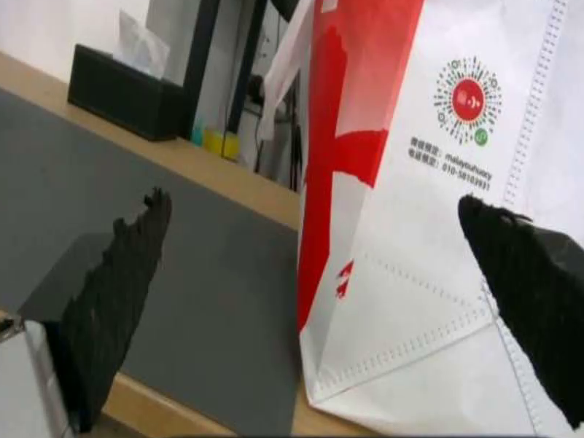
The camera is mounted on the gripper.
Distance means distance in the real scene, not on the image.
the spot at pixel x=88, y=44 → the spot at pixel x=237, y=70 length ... 63cm
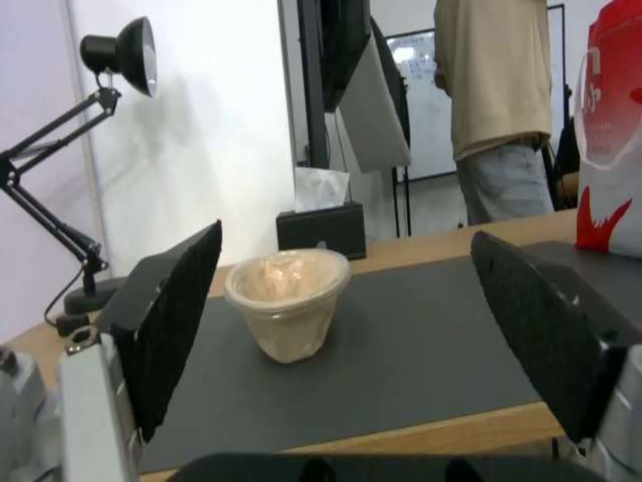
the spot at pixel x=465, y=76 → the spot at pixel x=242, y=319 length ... 115cm
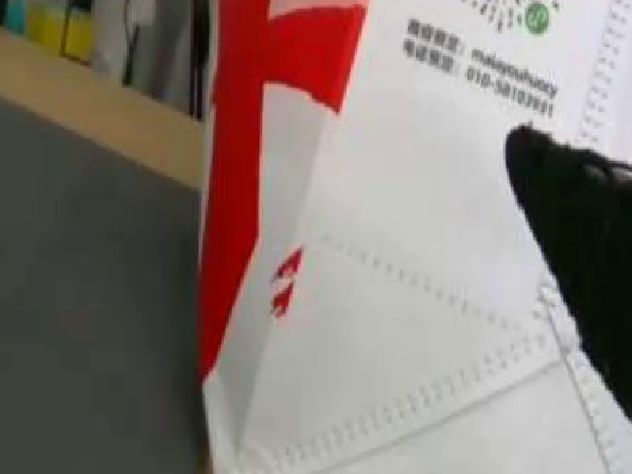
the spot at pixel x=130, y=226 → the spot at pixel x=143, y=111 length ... 28cm
